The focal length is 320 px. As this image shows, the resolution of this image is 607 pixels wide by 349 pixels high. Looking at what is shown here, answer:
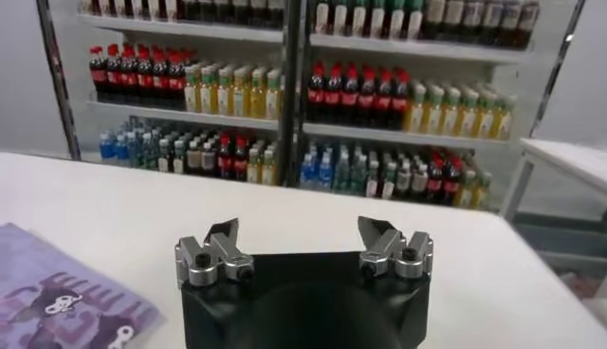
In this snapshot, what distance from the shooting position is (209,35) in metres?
1.28

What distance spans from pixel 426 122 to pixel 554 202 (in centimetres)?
144.5

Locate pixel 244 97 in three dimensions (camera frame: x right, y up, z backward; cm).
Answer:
(-27.3, 35.2, -136.8)

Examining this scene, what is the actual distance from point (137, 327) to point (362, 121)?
3.962 feet

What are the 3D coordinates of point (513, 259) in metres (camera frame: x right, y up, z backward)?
(0.306, -0.120, -0.462)

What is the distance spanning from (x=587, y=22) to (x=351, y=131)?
1426mm

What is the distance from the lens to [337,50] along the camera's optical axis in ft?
4.95

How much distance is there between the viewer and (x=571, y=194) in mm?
2068

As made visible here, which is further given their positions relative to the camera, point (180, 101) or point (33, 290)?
point (180, 101)

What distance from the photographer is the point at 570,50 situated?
167.6 centimetres

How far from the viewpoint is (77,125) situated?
4.643ft

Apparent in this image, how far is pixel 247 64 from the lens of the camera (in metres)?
1.58

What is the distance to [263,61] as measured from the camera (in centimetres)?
157.7

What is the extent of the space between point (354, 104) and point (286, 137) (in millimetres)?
320

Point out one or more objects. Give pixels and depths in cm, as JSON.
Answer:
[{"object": "T-shirt", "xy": [56, 300], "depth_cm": 32.9}]

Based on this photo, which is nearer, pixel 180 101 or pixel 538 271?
pixel 538 271

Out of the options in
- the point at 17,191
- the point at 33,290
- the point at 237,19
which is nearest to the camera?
the point at 33,290

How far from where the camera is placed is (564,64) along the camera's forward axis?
5.585 ft
